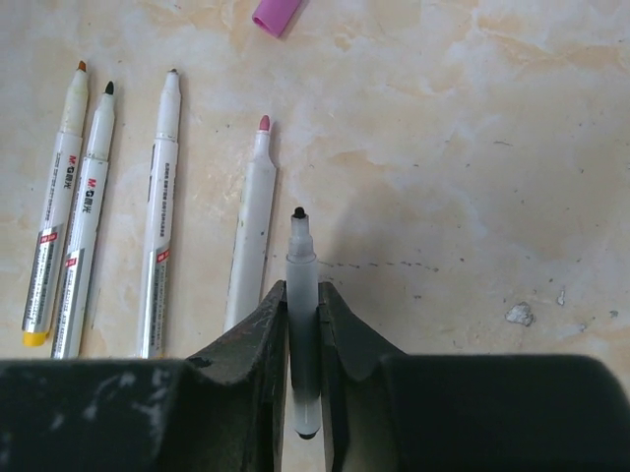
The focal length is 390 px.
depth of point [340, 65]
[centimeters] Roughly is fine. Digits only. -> 15
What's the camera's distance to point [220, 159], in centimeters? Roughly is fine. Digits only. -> 16
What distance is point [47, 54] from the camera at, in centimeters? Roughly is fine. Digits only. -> 18
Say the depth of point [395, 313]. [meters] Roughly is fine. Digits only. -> 0.15
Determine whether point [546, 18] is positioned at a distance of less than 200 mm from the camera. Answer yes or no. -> yes
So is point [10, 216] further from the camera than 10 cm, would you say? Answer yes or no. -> yes
